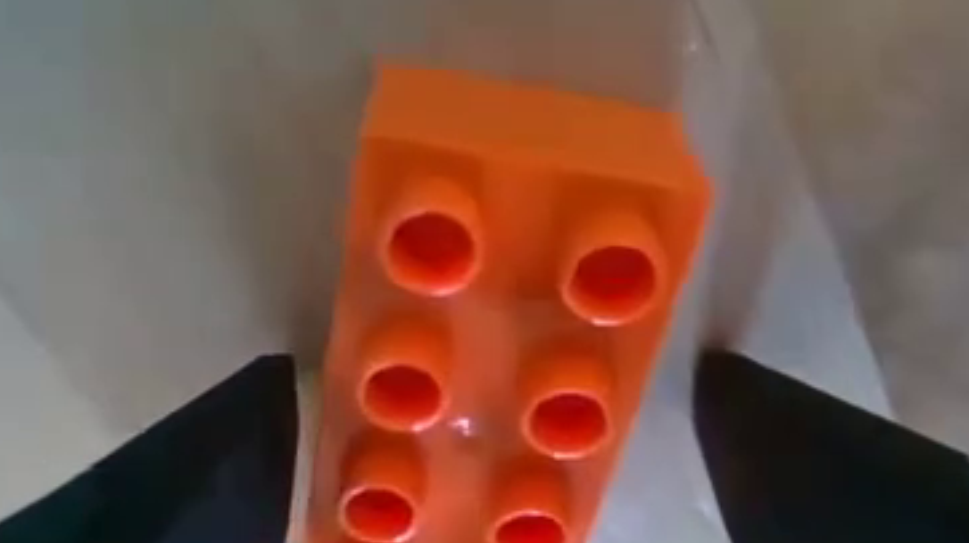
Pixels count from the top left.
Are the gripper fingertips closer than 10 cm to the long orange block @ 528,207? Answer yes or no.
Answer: yes
